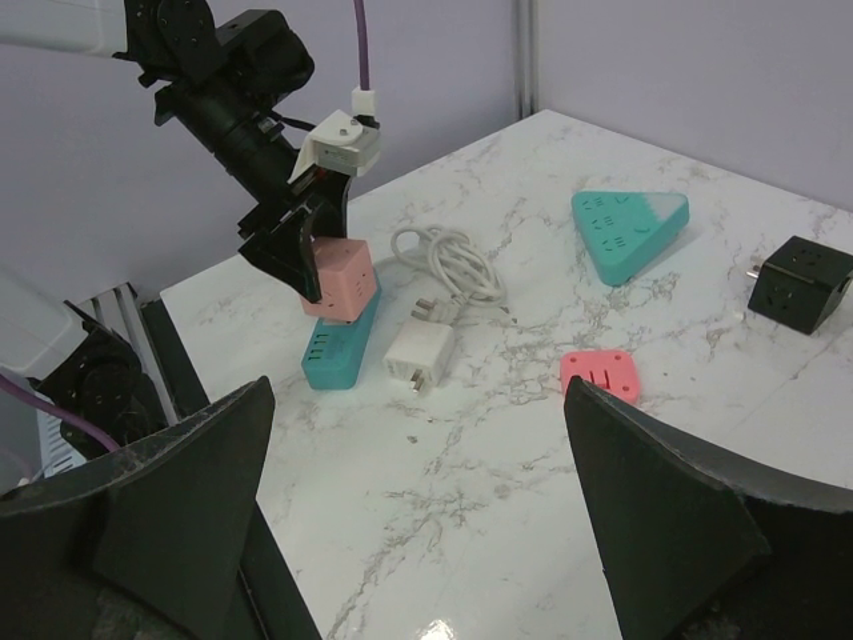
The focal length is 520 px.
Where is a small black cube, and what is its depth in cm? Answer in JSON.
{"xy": [804, 280], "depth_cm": 45.2}
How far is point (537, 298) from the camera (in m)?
0.573
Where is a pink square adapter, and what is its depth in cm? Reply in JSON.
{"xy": [611, 370], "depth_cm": 46.6}
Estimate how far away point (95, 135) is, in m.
0.617
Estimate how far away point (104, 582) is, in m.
0.073
